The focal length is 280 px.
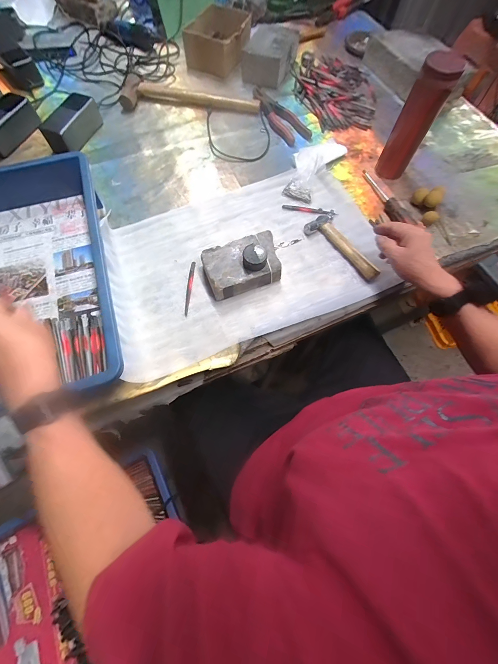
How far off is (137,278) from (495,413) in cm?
48.7

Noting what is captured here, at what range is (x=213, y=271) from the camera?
0.44 meters

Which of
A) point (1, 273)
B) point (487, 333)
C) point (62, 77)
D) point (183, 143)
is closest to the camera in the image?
point (487, 333)

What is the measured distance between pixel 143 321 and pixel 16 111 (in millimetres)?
562

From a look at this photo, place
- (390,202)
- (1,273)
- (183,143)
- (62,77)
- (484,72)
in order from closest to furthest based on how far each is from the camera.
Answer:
(1,273)
(390,202)
(183,143)
(62,77)
(484,72)

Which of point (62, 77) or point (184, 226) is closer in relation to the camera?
point (184, 226)

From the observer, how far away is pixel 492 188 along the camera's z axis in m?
0.58

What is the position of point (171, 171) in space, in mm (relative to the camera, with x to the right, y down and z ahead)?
(-163, -335, 576)

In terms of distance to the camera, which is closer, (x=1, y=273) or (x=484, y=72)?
(x=1, y=273)

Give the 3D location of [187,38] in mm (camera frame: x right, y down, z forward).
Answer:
(-154, -737, 691)

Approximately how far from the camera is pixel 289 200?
0.55 m

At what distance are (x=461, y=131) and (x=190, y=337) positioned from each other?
0.79 meters

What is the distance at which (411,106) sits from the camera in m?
0.46

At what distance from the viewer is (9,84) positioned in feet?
2.21

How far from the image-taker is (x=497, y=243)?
1.651 feet

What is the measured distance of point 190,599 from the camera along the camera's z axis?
0.503 ft

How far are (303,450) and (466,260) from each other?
18.83 inches

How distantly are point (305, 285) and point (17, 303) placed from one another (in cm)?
47.7

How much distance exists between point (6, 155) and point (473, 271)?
0.88m

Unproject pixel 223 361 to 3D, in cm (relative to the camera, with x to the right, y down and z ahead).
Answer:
(-3.8, 4.4, 42.1)

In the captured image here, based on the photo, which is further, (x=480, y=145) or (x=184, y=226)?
(x=480, y=145)

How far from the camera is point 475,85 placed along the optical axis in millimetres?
1106

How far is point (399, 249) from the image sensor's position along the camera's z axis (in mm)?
401
